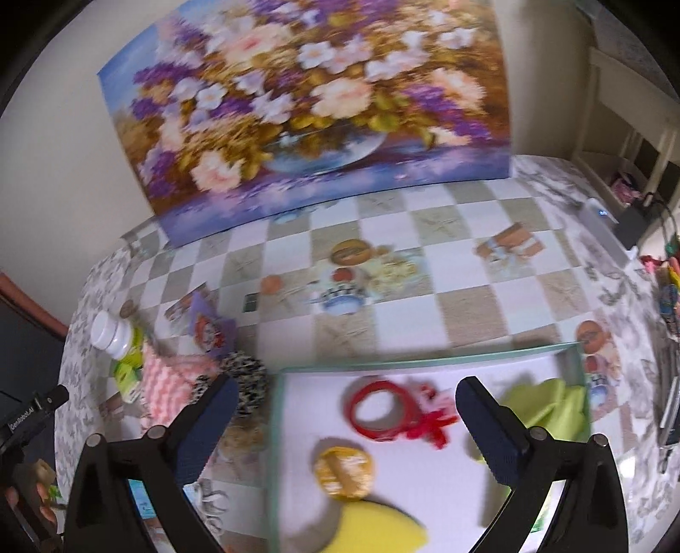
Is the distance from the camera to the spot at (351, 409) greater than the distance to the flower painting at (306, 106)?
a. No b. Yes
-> a. No
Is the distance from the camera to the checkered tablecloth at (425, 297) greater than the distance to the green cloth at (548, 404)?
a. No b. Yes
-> b. Yes
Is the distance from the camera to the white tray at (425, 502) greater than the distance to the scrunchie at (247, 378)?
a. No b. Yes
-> a. No
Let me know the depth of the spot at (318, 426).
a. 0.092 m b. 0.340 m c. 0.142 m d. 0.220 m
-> d. 0.220 m
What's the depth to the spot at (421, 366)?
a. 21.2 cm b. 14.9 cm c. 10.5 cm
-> a. 21.2 cm
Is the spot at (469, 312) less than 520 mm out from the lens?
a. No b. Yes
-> b. Yes
